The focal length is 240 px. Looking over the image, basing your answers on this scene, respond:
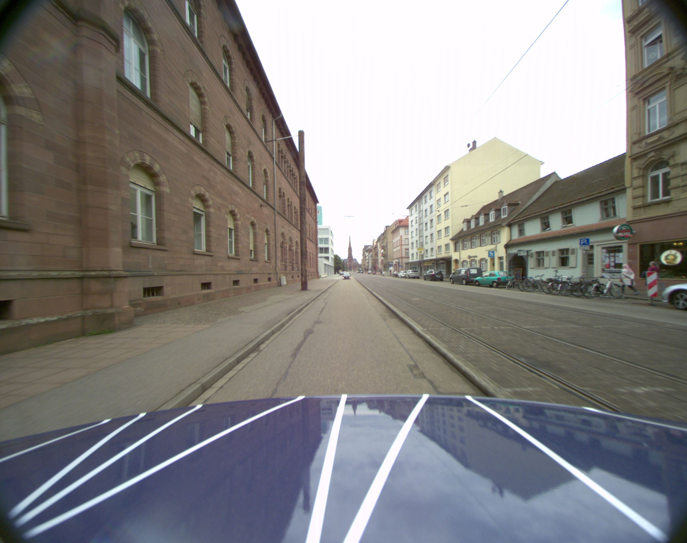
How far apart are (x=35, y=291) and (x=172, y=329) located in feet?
8.71

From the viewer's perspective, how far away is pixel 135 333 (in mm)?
6311

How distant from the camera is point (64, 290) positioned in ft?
17.1

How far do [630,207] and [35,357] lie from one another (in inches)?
984

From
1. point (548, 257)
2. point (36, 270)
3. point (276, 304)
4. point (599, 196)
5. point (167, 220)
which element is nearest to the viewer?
point (36, 270)

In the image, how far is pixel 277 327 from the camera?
705cm

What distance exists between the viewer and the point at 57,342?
16.4 feet

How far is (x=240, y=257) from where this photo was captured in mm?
15380

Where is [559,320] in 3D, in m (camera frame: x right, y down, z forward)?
(6.25, 1.35, 7.03)

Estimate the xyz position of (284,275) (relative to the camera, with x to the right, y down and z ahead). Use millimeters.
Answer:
(-6338, 149, 25273)

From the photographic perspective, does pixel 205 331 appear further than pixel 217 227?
No

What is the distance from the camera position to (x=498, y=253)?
26.7 metres

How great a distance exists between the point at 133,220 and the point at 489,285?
23.3m

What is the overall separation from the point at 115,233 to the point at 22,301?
219cm

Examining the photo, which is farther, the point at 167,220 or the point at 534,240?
the point at 534,240

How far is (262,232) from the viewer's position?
63.4 ft

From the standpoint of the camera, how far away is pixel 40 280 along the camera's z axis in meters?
4.88

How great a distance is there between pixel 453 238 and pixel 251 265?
1230 inches

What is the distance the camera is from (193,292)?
10.5m

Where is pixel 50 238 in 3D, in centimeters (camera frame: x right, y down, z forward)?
(-619, -75, 508)

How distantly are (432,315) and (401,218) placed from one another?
245 feet

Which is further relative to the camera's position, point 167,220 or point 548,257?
point 548,257

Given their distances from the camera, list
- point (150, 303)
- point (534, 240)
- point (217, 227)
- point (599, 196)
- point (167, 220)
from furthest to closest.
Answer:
point (534, 240) → point (599, 196) → point (217, 227) → point (167, 220) → point (150, 303)
